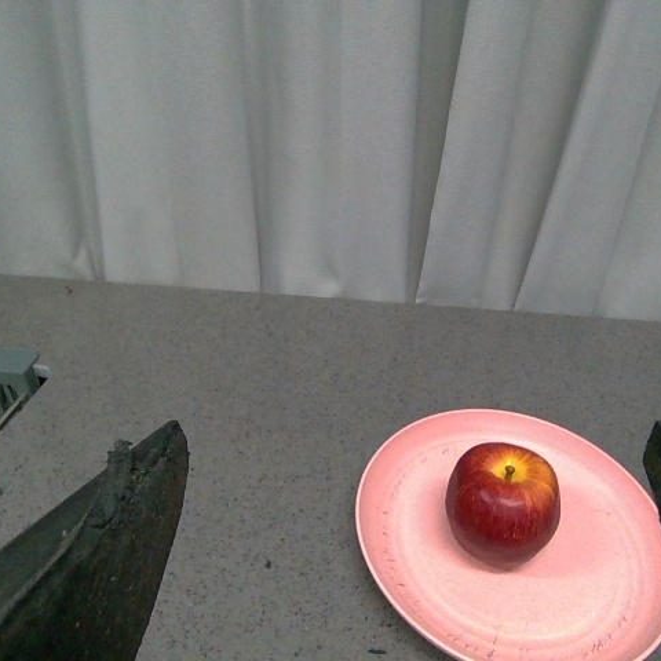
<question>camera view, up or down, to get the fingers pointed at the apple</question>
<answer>Down</answer>
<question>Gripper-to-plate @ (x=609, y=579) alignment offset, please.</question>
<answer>Right by 164 millimetres, down by 270 millimetres</answer>
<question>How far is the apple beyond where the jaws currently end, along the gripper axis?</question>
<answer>174 millimetres</answer>
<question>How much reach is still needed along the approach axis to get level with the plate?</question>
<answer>167 millimetres</answer>
